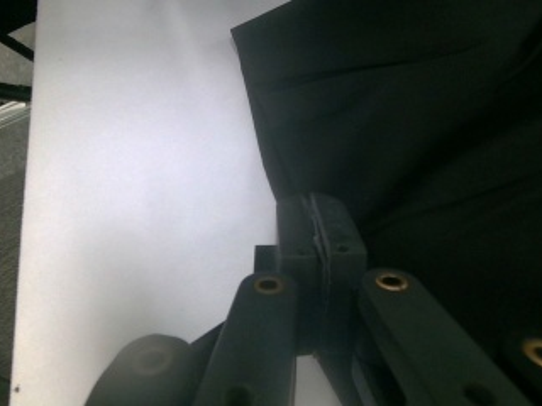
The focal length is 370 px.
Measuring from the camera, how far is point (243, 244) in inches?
4.84

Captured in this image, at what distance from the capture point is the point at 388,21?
14.8 centimetres

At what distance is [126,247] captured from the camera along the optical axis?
0.133 meters

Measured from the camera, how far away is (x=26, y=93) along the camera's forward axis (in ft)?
4.030

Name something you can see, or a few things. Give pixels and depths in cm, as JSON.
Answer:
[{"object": "shorts", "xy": [464, 127], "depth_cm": 11.4}]

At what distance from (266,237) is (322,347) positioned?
0.049 m

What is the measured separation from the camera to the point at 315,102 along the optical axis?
0.129 meters

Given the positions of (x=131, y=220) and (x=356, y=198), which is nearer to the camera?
(x=356, y=198)

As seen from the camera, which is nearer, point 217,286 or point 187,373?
point 187,373

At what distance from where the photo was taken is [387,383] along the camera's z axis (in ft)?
0.205

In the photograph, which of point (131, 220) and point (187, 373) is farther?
point (131, 220)

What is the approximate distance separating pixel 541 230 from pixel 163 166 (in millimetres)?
125

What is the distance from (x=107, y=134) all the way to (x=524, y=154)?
154 mm

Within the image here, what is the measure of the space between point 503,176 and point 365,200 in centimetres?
3.9

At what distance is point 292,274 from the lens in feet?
0.249

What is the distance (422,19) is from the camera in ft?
0.476

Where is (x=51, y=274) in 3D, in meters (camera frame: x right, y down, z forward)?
(-0.080, 0.026, 0.134)

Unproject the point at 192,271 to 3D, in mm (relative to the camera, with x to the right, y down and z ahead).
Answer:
(-26, 23, 123)
